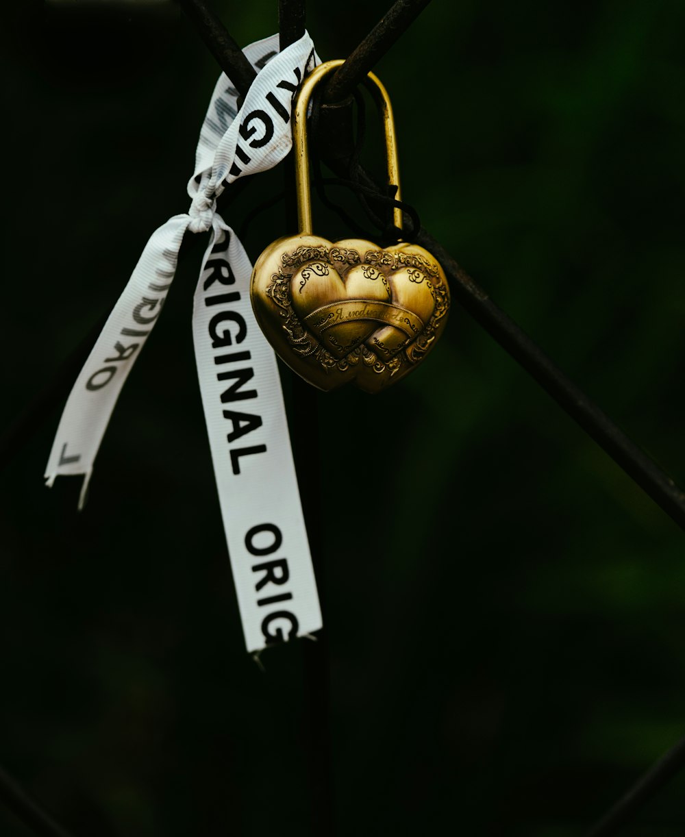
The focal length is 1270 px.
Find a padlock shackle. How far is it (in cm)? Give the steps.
Position in the image: (302, 142)
Endpoints: (309, 234), (342, 60)
Apparent size = √((342 - 309)² + (234 - 60)²) = 177 px
Actual size ≈ 4.1 cm
Distance = focal length × actual size / apparent size = 1270 × 4.1 / 177 = 29.4 cm
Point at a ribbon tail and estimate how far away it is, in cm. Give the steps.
Position in the image: (116, 355)
Endpoints: (53, 483), (179, 215)
Apparent size = √((179 - 53)² + (483 - 215)²) = 296 px
Actual size ≈ 7.6 cm
Distance = focal length × actual size / apparent size = 1270 × 7.6 / 296 = 32.6 cm
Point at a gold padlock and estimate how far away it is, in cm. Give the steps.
Position in the image: (349, 283)
Endpoints: (316, 68), (364, 389)
Apparent size = √((364 - 316)² + (389 - 68)²) = 325 px
Actual size ≈ 7.7 cm
Distance = focal length × actual size / apparent size = 1270 × 7.7 / 325 = 30.1 cm
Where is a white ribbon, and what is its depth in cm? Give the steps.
Position in the image: (221, 360)
Endpoints: (221, 75), (251, 648)
Apparent size = √((251 - 221)² + (648 - 75)²) = 574 px
Actual size ≈ 14.8 cm
Distance = focal length × actual size / apparent size = 1270 × 14.8 / 574 = 32.7 cm
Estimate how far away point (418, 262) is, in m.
0.309
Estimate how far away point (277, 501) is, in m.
0.334
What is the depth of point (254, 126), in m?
0.292
